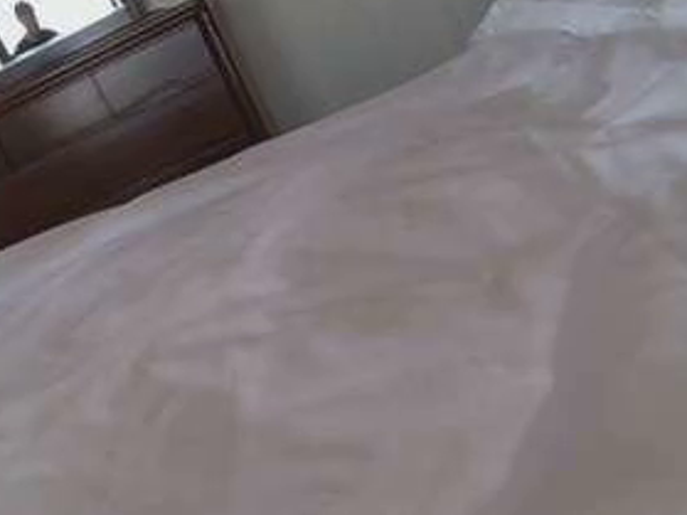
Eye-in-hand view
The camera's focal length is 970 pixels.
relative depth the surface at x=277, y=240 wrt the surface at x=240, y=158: -0.65 m.
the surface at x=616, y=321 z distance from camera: 0.46 m.
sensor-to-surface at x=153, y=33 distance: 2.86 m.
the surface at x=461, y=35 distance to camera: 3.35 m.
